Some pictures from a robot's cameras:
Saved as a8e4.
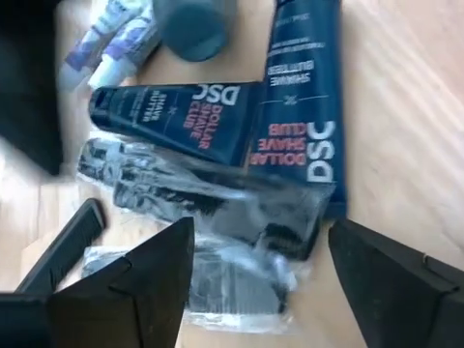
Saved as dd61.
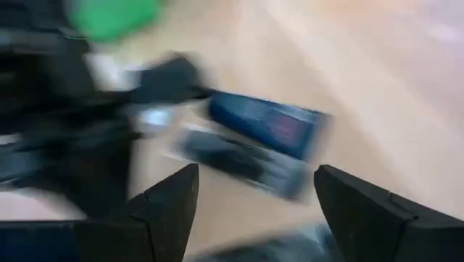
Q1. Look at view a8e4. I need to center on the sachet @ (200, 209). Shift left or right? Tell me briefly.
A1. My answer: left.

